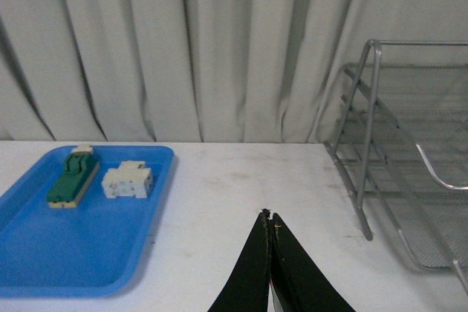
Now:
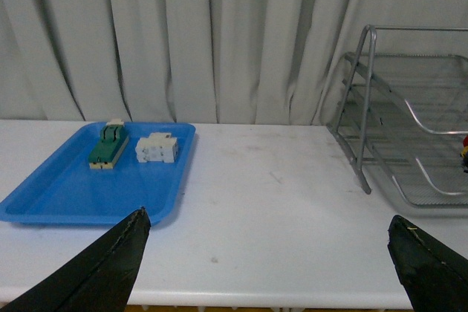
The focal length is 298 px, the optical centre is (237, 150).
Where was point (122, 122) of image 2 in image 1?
[90, 149]
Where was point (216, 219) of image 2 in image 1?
[188, 279]
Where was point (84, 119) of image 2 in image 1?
[54, 139]
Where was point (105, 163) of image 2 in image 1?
[67, 202]
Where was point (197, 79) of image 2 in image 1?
[175, 97]
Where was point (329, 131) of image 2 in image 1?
[327, 151]
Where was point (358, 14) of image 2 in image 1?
[360, 21]
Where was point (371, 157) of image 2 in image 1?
[373, 191]
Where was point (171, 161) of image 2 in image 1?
[144, 197]
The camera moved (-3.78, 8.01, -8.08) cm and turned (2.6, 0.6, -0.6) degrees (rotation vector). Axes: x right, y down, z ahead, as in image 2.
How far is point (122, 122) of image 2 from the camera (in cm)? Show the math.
In image 1: (90, 149)
Lens distortion: small
With the camera's turn undone = (90, 149) rotated by (-2.6, -0.6, 0.6) degrees = (86, 161)
Parallax in y = 161 - 122 = 39 px
Pixels from centre = 161 - 150 = 11 px
Depth = (focal length · move down - pixels from centre · move ahead) / parallax = (298 · 8.01 - 11 · (-8.08)) / 39 = (2386.98 - (-88.88)) / 39 = 2475.86 / 39 = 63.5 cm
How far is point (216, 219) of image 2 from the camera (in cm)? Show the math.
In image 1: (188, 279)
Lens distortion: small
With the camera's turn undone = (188, 279) rotated by (-2.6, -0.6, 0.6) degrees = (182, 295)
Parallax in y = 295 - 219 = 76 px
Pixels from centre = 295 - 150 = 145 px
Depth = (focal length · move down - pixels from centre · move ahead) / parallax = (298 · 8.01 - 145 · (-8.08)) / 76 = (2386.98 - (-1171.6)) / 76 = 3558.58 / 76 = 46.8 cm
